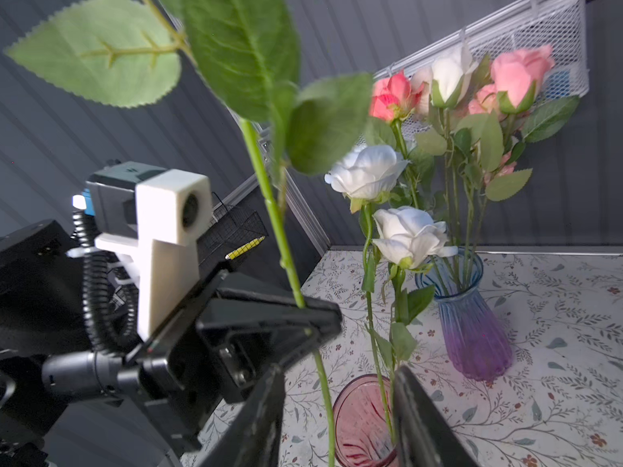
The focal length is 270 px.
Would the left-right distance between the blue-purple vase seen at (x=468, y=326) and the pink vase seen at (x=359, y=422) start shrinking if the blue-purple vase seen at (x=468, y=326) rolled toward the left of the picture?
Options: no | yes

yes

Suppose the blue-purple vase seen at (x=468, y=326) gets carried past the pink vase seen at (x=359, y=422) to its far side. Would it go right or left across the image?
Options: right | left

left

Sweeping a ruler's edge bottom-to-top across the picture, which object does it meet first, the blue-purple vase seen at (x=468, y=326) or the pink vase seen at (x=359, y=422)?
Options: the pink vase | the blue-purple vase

the pink vase

